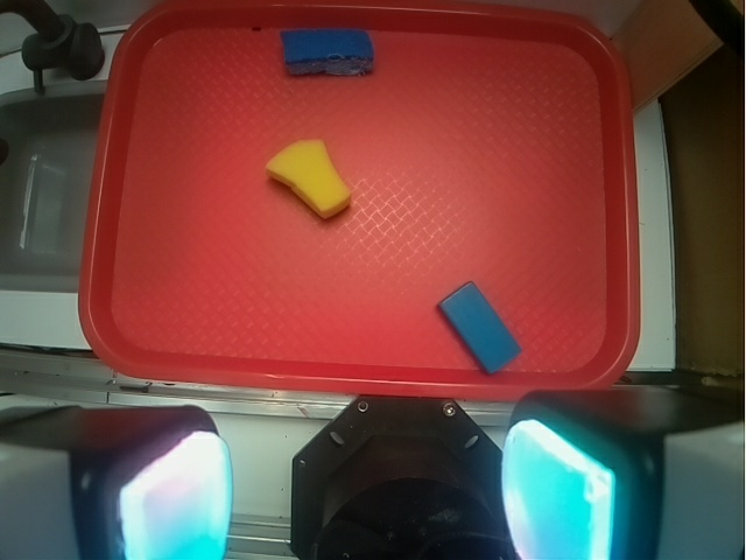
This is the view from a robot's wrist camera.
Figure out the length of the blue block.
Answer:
0.063 m
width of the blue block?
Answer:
0.031 m
